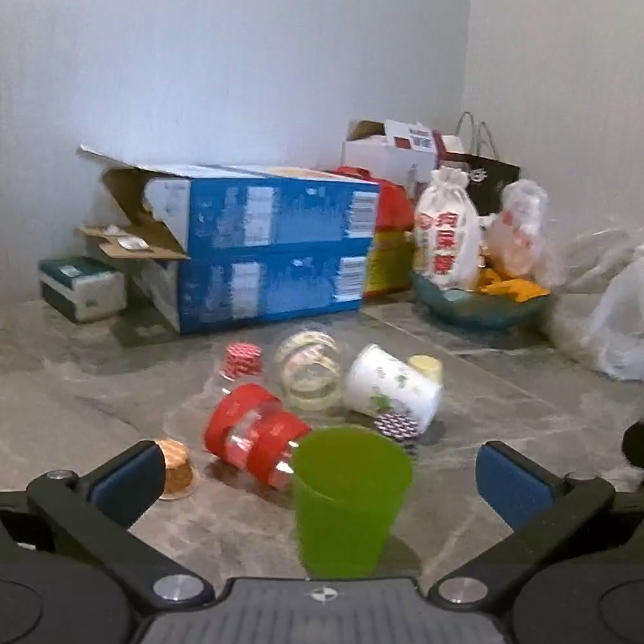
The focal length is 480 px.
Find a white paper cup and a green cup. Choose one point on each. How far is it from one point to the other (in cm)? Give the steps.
White paper cup: pixel (378, 385), depth ≈ 44.3 cm
Green cup: pixel (353, 475), depth ≈ 30.1 cm
Difference across the image ≈ 5.5 cm
Depth difference = 44.3 - 30.1 = 14.2 cm
Straight-line distance = √(difference across the image² + depth difference²) = √(5.5² + 14.2²) = 15.2 cm
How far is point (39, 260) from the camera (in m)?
0.677
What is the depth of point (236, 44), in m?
0.741
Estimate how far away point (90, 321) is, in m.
0.625
